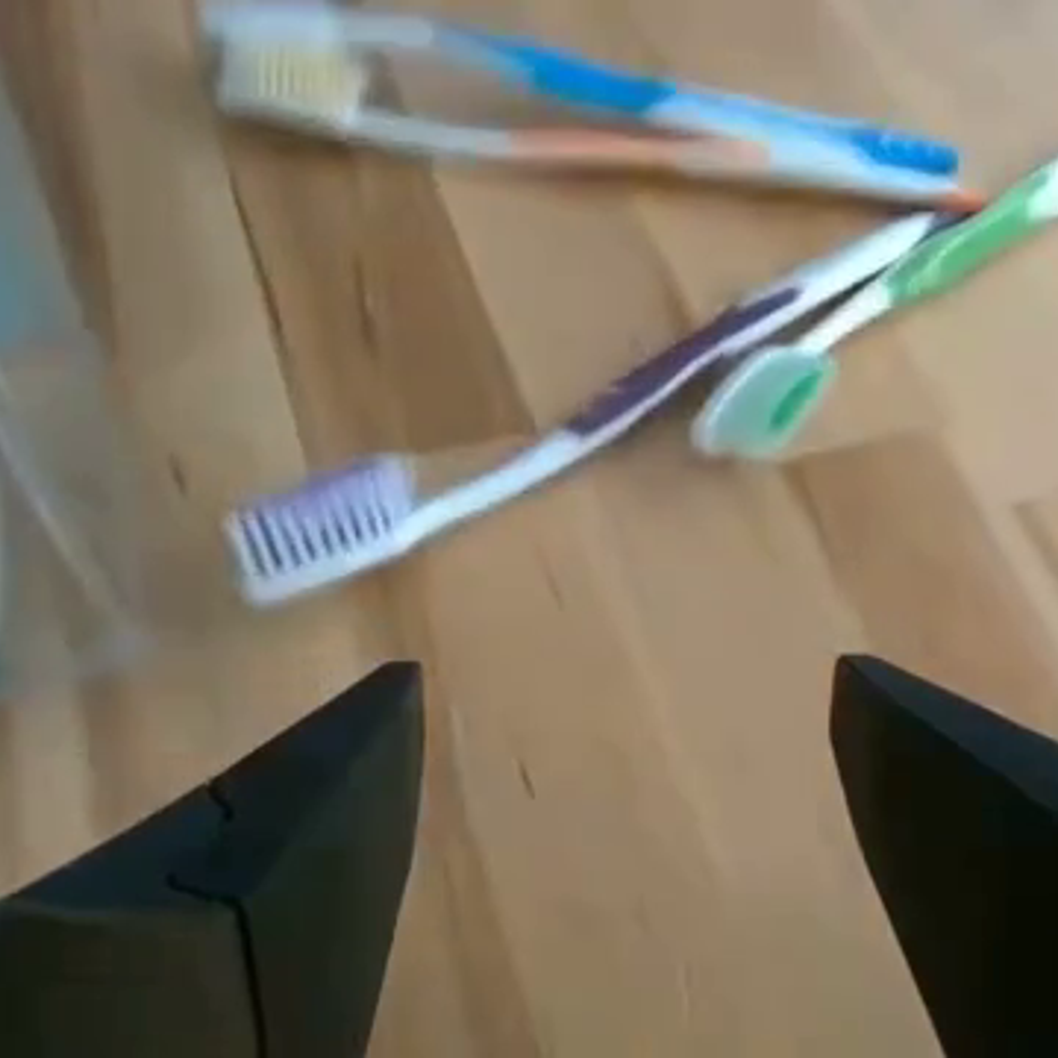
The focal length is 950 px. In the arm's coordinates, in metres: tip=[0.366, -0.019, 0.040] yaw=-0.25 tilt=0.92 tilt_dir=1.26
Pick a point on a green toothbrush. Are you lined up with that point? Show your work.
Green toothbrush: at (759, 407)
Going straight down, the gripper lands at: (596, 810)
Offset right in the image ≈ 0.031 m
Offset up in the image ≈ 0.073 m
Image right, in the arm's axes = (cos(yaw), sin(yaw)) = (cos(-0.25), sin(-0.25)) = (0.969, -0.247)
Image up, in the arm's axes = (-sin(yaw), cos(yaw)) = (0.247, 0.969)
Move = offset right × image right + offset up × image up = 0.031 × (0.969, -0.247) + 0.073 × (0.247, 0.969) = (0.048, 0.063) m
Target = tip + move = (0.366, -0.019) + (0.048, 0.063) = (0.414, 0.044) m
Distance to move = √(0.048² + 0.063²) = 0.079 m
Lined up (within 0.02 m)? 0.079 ≥ 0.02, so no
